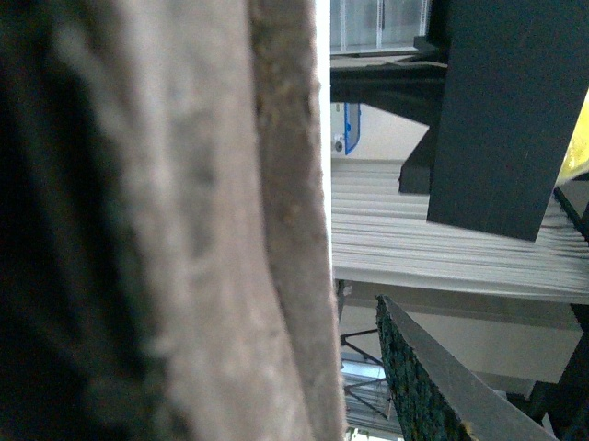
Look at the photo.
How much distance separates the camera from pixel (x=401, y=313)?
Close to 0.09 m.
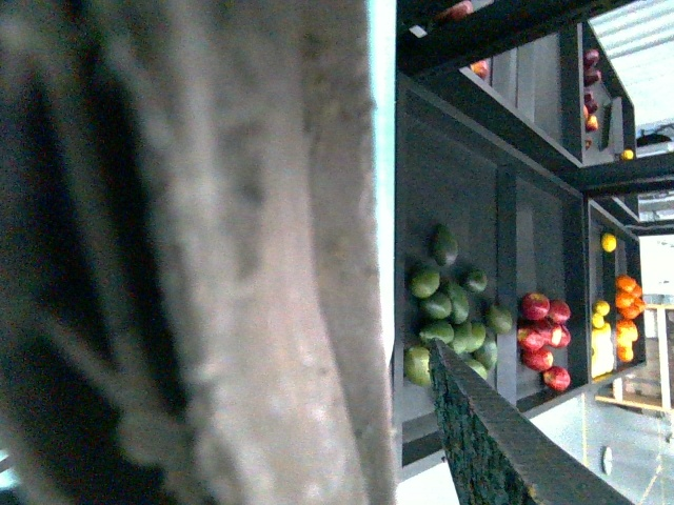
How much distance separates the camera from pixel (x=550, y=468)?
Close to 0.06 m.
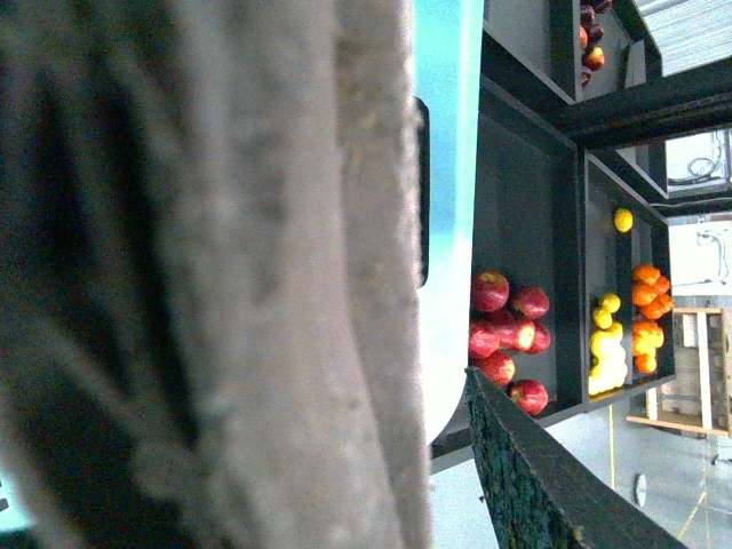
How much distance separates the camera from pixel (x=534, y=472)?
Close to 0.07 m.
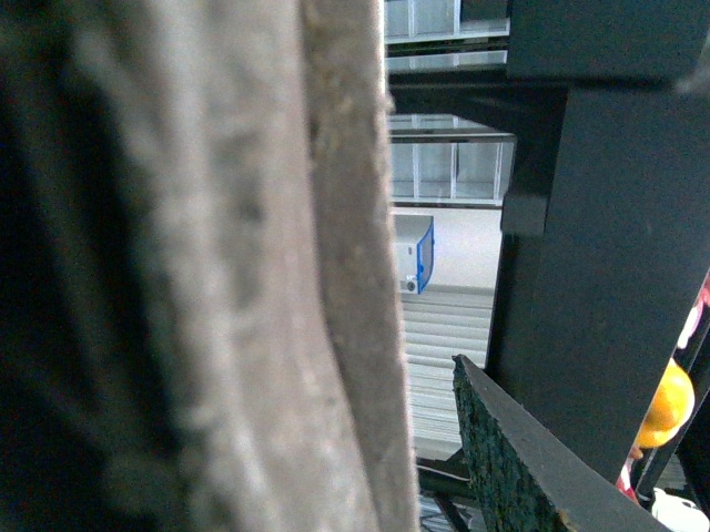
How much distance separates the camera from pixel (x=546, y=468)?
Close to 0.07 m.
